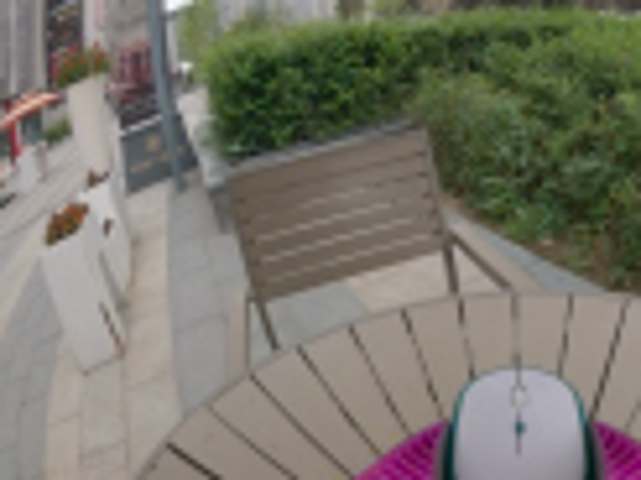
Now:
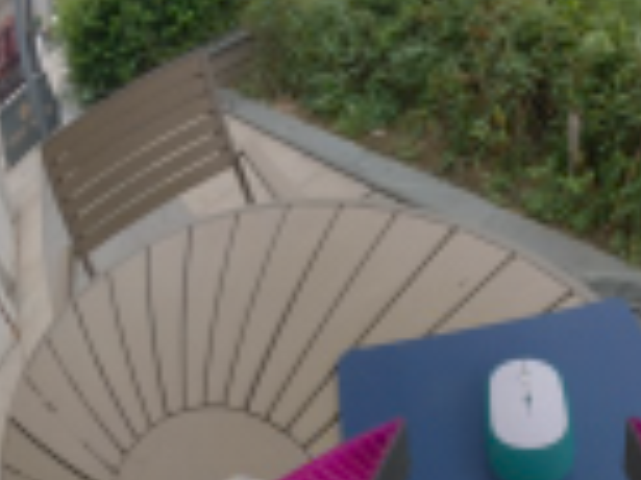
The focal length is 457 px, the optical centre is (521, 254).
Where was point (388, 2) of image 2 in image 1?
[558, 114]
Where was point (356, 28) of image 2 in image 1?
[529, 136]
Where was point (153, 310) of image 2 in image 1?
[433, 372]
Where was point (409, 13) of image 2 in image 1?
[581, 126]
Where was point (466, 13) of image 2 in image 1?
out of view
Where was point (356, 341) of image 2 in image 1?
out of view
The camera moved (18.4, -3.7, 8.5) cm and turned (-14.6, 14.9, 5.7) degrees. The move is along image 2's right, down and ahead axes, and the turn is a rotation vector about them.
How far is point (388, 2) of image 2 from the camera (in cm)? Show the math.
Match in image 1: (558, 114)
Lens distortion: too large to triangulate
Depth ≈ 197.9 cm
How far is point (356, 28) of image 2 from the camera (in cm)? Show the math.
Match in image 1: (529, 136)
Lens distortion: too large to triangulate
Depth ≈ 193.0 cm
